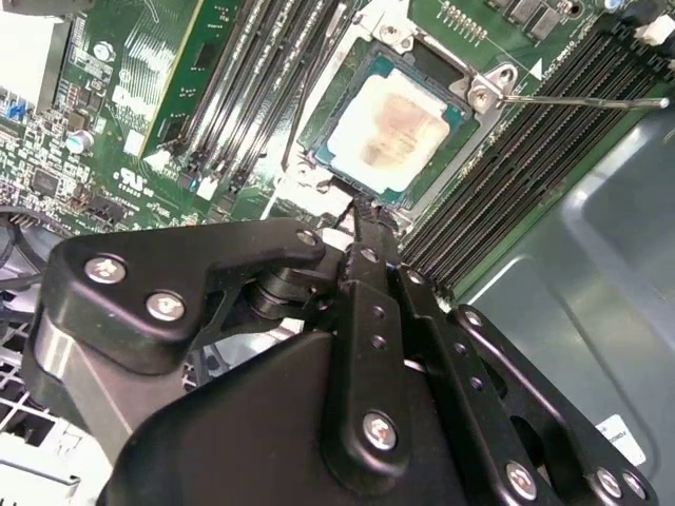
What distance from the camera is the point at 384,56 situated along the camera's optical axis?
168mm

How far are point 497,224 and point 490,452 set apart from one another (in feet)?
0.529

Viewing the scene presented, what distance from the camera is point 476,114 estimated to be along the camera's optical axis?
0.182 meters

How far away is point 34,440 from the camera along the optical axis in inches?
8.18

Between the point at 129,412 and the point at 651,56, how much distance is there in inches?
8.08

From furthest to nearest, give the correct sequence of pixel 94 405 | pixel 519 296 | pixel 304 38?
pixel 519 296
pixel 304 38
pixel 94 405

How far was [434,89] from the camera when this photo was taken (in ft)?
0.575

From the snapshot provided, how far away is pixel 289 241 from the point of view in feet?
0.356

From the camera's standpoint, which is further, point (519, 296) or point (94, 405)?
point (519, 296)

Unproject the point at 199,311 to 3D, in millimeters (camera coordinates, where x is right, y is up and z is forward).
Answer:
(-24, -10, 73)

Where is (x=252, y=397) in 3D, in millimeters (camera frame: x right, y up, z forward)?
(-13, -23, 65)

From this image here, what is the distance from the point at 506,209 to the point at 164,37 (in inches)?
6.80

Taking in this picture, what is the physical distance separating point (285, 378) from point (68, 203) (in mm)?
200

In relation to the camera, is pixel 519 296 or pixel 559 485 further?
pixel 519 296

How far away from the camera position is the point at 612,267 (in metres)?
0.164

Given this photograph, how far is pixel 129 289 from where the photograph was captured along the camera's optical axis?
68mm

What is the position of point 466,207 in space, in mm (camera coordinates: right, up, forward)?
(64, 22, 205)

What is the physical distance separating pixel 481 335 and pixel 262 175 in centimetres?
13.2

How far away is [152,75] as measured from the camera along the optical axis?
18.0 centimetres

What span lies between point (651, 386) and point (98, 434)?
0.499 feet

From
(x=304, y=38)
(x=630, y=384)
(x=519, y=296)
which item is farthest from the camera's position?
(x=519, y=296)

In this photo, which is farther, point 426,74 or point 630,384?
point 426,74

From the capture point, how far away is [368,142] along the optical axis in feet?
0.603
